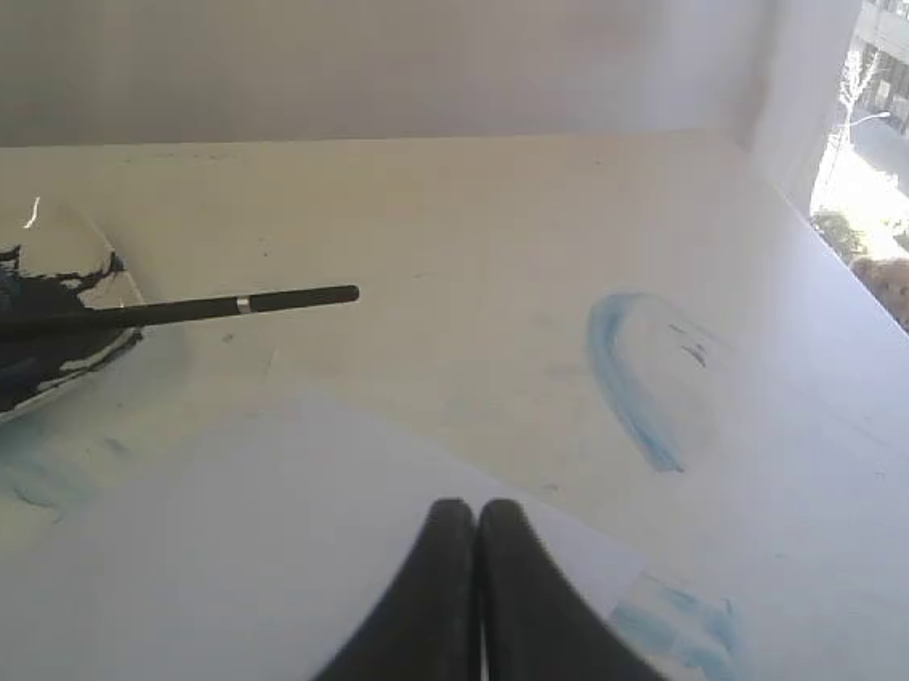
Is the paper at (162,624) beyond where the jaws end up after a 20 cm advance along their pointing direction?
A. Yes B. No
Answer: B. No
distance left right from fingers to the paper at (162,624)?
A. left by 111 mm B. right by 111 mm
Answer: A. left by 111 mm
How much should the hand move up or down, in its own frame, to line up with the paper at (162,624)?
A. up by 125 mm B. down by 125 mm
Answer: B. down by 125 mm
